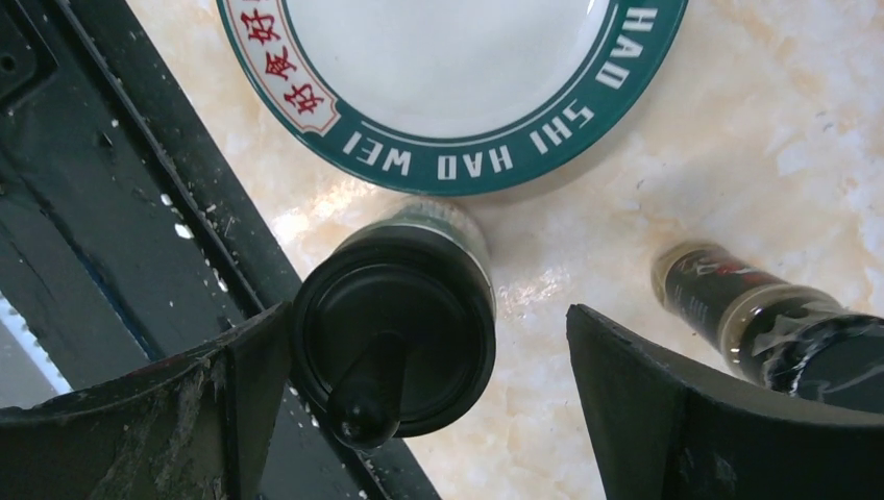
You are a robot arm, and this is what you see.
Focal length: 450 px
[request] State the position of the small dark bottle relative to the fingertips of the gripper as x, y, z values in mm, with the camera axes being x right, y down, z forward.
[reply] 108, 2, -8
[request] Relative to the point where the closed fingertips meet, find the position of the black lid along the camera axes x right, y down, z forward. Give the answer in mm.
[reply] -9, 4, -30
